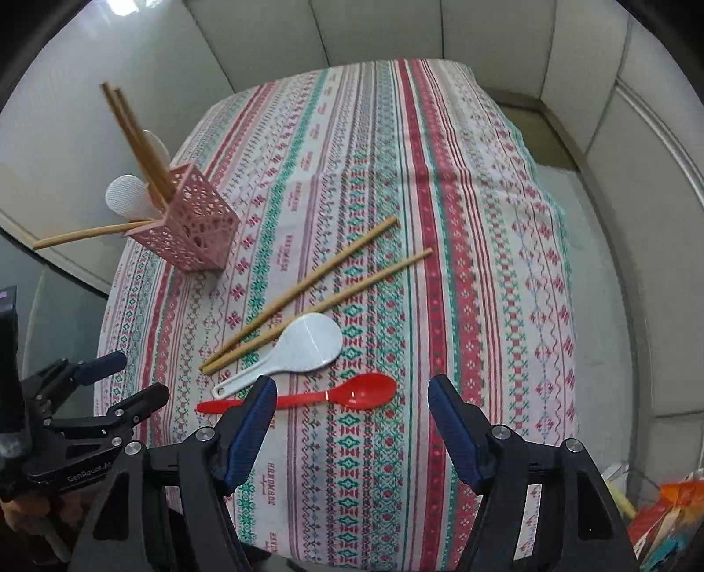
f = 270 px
(1) Estimate the distance between the camera and the point at (x=293, y=326).
Solution: about 22.1 centimeters
(2) Quick check: how far is the point at (x=366, y=454) from the point at (x=340, y=285)?
Solution: about 14.4 centimeters
(3) What's the spatial distance between the point at (x=275, y=185) and the point at (x=451, y=153)?
Solution: about 21.5 centimeters
(4) how far away is the point at (x=275, y=185) from the camera in this shot
Solution: about 28.9 centimeters
(5) Tell me how far into the scene the point at (x=340, y=285) sits, measured from the camera.
Solution: about 23.8 centimeters
(6) So how far is the point at (x=293, y=326) from the point at (x=144, y=257)?
Solution: about 28.6 centimeters
(7) The point at (x=451, y=153) or the point at (x=366, y=454): which one is nearer the camera?
Solution: the point at (x=366, y=454)
